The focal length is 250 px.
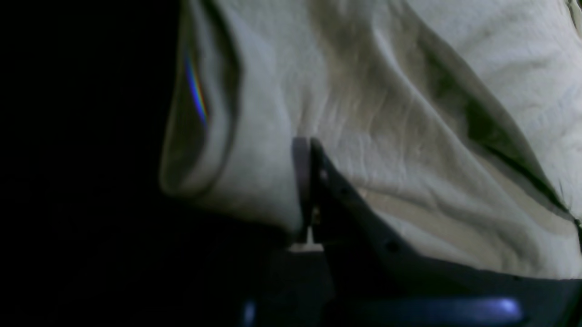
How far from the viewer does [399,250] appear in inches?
2.34

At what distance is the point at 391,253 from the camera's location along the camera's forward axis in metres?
0.059
